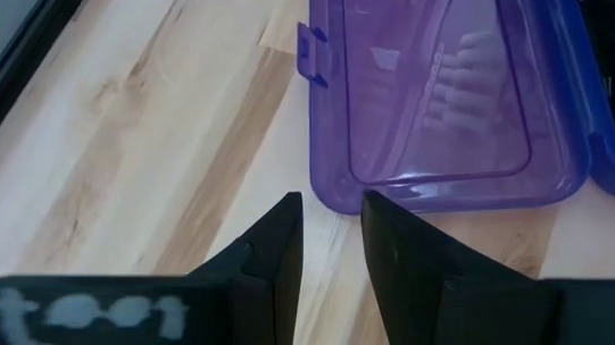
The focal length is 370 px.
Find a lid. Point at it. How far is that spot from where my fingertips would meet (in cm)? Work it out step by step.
Where the fingertips would meet: at (335, 208), depth: about 11.0 cm
Lid: at (441, 62), depth: about 23.7 cm
Ahead = object depth - fingertip depth = 23.7 - 11.0 = 12.7 cm
Right of the fingertips: about 8.0 cm
Down from the fingertips: about -7.2 cm
Straight-line distance = sqrt(ahead^2 + right^2 + down^2) = sqrt(12.7^2 + 8.0^2 + (-7.2)^2) = 16.6 cm
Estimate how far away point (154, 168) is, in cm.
25.9
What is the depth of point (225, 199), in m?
0.239
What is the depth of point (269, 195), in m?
0.233
